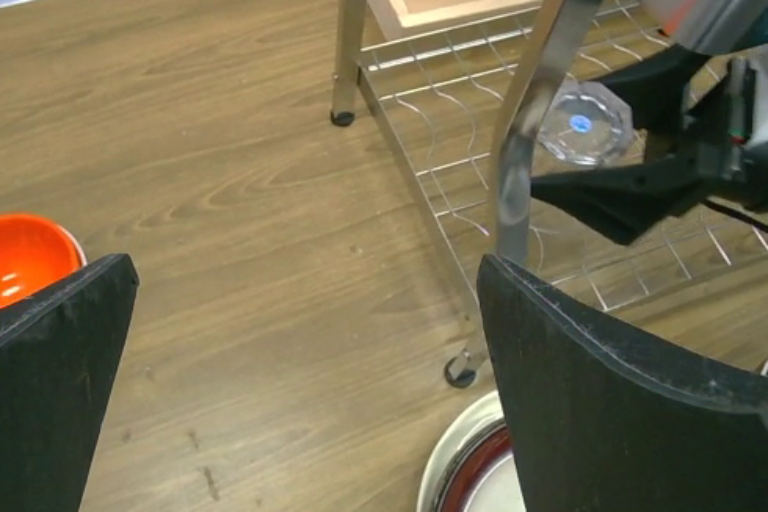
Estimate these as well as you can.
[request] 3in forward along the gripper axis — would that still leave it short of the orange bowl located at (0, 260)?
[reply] Yes
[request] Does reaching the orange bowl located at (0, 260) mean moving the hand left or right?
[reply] Left
